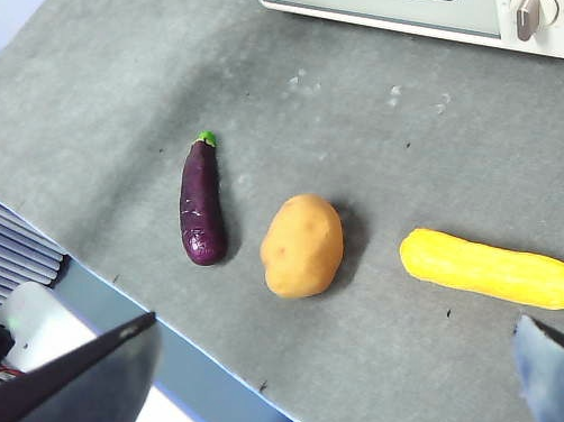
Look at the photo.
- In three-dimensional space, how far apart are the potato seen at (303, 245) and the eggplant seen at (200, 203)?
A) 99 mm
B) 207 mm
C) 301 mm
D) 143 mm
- D
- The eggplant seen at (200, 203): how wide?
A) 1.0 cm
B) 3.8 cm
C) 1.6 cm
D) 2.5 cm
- B
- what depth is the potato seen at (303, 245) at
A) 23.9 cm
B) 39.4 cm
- B
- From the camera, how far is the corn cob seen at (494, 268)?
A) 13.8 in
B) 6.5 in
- A
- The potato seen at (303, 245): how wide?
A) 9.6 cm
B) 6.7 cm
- B
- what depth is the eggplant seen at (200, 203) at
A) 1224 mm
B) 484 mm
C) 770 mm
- B
